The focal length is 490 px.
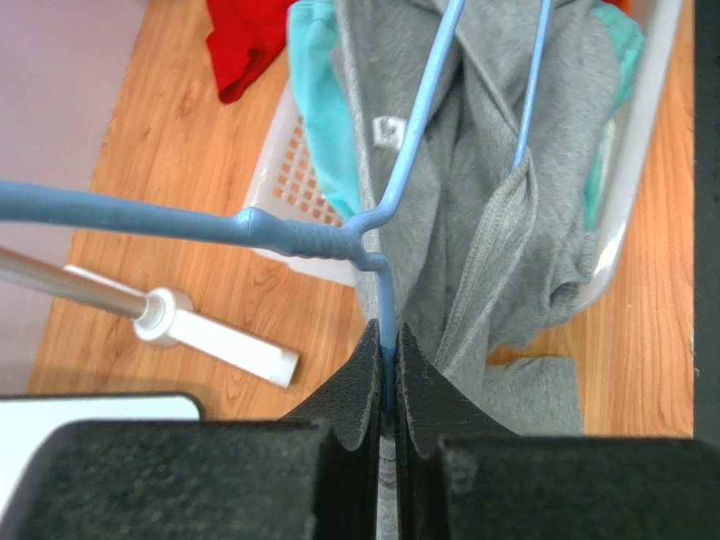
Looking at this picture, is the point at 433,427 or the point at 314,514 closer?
the point at 314,514

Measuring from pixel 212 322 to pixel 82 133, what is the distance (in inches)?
15.25

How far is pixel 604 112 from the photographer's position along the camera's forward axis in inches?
9.96

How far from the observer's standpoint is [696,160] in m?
0.34

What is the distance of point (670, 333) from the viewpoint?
0.31 m

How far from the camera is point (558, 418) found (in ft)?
1.04

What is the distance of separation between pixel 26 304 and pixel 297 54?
1.601 feet

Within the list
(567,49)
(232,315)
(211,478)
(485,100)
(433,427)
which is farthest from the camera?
(232,315)

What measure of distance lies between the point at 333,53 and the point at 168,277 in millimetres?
326

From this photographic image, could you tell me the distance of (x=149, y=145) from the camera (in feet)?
2.13

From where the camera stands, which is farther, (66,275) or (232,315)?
(232,315)

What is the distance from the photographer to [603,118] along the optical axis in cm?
25.2

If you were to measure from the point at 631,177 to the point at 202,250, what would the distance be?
43.3 centimetres

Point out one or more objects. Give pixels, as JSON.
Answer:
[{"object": "hanger", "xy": [296, 234]}, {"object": "t-shirt", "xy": [481, 169]}]

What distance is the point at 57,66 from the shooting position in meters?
0.65

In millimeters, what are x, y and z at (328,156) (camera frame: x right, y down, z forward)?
(-22, -81, 350)

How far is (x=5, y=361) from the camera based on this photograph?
60.7 cm

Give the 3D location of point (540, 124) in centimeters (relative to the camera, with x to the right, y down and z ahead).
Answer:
(9.4, -7.5, 24.7)
